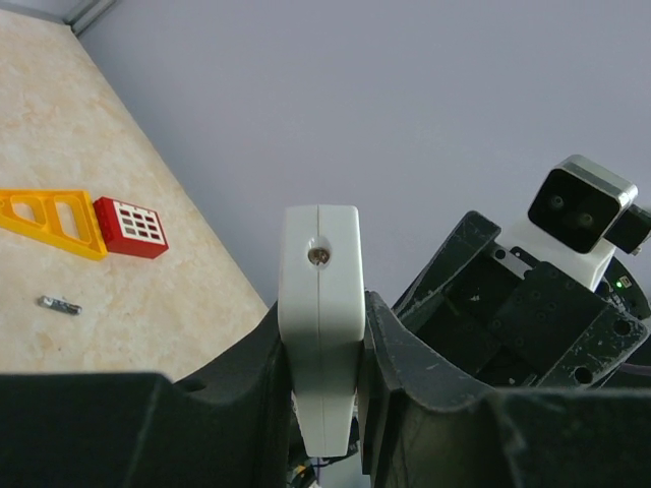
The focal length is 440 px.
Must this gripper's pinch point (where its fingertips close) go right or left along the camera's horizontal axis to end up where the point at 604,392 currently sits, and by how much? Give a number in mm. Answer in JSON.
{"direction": "right", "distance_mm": 20}

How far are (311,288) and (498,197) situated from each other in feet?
2.527

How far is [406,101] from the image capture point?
0.774m

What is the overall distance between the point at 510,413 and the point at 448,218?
0.813 meters

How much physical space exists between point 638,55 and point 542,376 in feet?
2.391

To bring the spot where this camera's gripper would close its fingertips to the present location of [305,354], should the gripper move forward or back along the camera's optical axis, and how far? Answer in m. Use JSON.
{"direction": "back", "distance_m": 0.042}

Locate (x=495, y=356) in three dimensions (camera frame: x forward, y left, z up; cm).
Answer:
(23.7, -9.3, -6.1)

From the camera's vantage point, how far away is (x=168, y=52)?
0.813m

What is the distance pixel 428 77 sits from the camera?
757 mm

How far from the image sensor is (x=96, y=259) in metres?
0.542

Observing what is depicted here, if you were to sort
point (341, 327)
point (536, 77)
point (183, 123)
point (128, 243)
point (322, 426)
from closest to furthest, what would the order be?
point (341, 327), point (322, 426), point (128, 243), point (536, 77), point (183, 123)

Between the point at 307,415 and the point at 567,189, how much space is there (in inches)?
7.62

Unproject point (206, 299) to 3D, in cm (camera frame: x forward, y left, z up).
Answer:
(70.7, 19.0, -8.9)

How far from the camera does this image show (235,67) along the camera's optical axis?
0.803 metres

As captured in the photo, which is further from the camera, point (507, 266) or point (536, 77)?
point (536, 77)

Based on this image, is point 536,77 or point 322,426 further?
point 536,77

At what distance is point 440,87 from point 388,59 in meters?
0.104

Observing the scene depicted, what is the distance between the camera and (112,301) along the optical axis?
53.4 centimetres

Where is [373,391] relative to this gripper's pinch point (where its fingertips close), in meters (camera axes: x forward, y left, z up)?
(-0.048, -0.009, -0.015)

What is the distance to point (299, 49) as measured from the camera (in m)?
0.777

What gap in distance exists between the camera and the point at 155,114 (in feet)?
2.786

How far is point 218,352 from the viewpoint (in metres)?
0.663

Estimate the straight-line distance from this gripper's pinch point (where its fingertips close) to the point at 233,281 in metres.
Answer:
0.680

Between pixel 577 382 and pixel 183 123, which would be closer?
pixel 577 382

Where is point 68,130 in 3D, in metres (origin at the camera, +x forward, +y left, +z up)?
(0.627, 0.367, 0.162)

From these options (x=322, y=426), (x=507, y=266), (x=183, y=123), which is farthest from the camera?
(x=183, y=123)

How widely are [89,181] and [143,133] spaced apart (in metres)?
0.232
